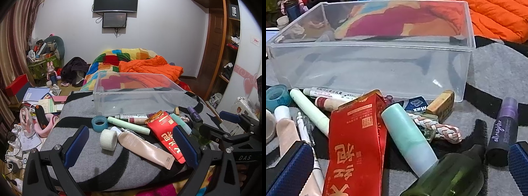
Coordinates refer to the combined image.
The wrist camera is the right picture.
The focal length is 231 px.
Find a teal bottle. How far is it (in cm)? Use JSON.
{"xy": [411, 138], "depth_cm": 19.0}
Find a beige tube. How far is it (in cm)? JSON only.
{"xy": [288, 133], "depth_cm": 21.6}
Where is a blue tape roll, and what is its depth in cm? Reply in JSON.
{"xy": [277, 97], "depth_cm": 27.9}
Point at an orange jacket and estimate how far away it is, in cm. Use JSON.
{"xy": [505, 0], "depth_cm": 54.5}
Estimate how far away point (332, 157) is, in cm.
19.1
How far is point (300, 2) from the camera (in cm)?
118.1
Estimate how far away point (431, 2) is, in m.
0.347
